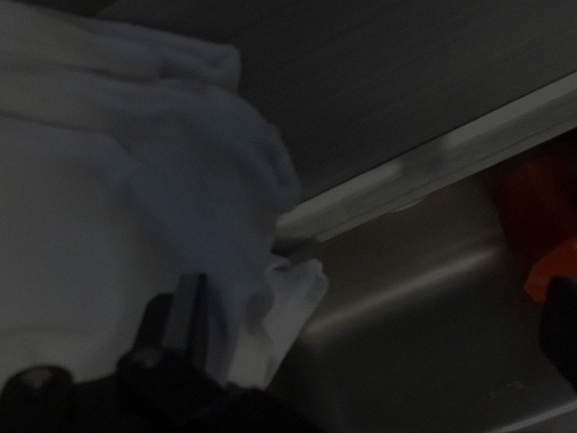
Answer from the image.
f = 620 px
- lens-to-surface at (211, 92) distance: 0.182 m
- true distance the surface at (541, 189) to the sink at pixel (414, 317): 0.182 m
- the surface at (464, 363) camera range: 0.587 m
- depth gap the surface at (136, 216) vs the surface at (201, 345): 0.046 m
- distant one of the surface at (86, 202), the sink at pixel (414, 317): The sink at pixel (414, 317)
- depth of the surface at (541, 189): 0.515 m
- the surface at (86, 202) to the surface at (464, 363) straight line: 0.488 m
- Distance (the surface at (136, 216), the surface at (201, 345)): 0.059 m
